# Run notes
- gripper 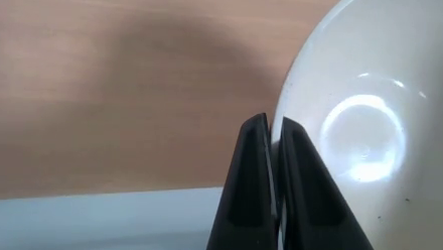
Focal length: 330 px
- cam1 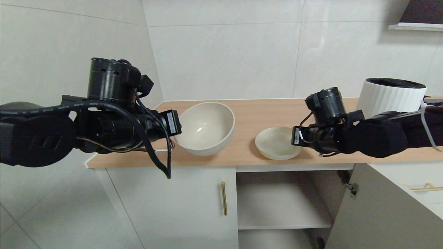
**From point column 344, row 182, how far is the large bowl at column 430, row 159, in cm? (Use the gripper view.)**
around 5.4 cm

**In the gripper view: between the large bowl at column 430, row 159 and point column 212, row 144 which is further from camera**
point column 212, row 144

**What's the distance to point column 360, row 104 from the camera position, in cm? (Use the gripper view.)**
around 18.6 cm

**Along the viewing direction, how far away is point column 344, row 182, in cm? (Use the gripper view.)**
around 18.5 cm

